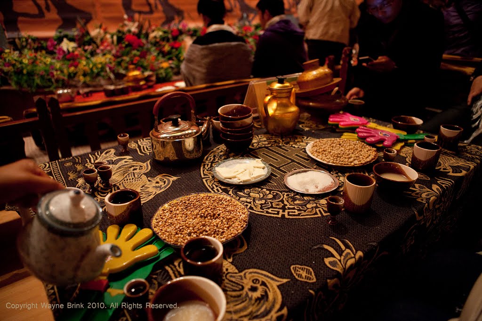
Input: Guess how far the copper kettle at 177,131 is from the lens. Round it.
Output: 88 centimetres.
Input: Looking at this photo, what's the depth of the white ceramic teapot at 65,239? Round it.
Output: 45 centimetres.
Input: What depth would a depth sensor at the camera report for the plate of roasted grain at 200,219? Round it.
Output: 67 centimetres.
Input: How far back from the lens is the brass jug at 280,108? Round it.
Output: 109 centimetres.
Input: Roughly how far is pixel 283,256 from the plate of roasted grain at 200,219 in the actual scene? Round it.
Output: 19 centimetres.
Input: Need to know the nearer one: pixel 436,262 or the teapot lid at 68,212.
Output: The teapot lid at 68,212.
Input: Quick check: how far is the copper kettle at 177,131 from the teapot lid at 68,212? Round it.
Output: 47 centimetres.
